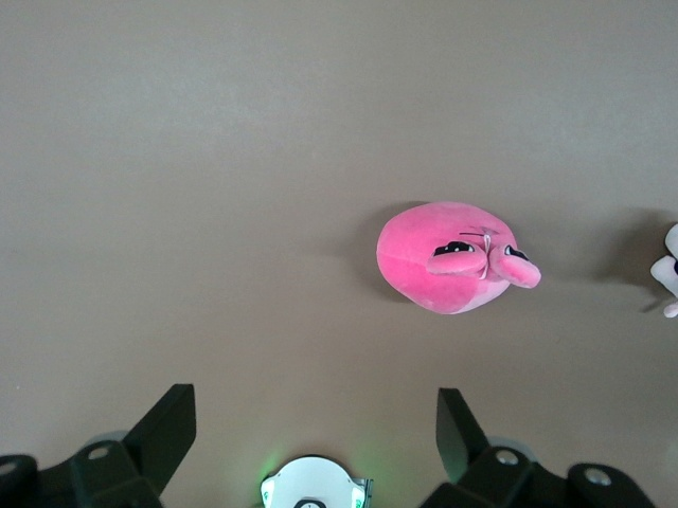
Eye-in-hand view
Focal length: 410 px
In this wrist-cam shot, is the pink toy at column 450, row 256 on the left or the right side of the fingers? Answer: Right for the pink toy at column 450, row 256.
Based on the wrist camera, what up or down move of the end effector aligns it with the pink toy at column 450, row 256 in centimeters? Answer: That's 4.0 centimeters up, gripper frame.
